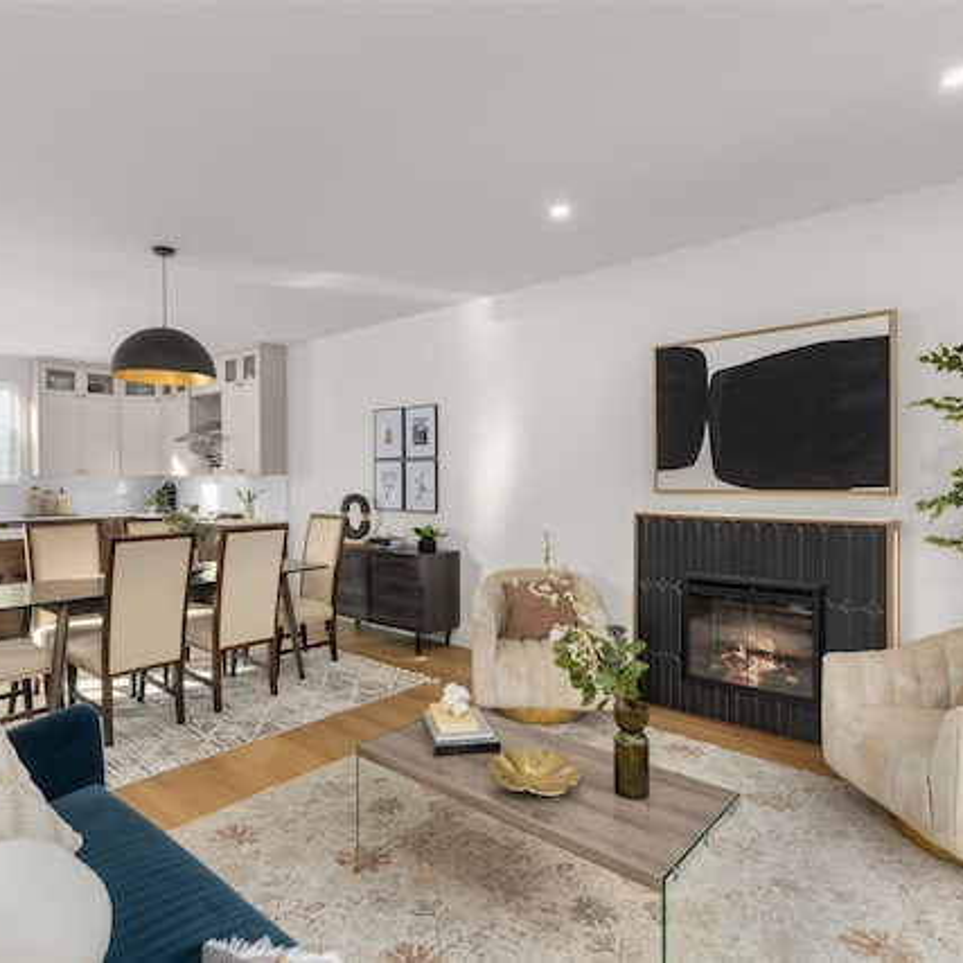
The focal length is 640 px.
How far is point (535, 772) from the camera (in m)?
2.018
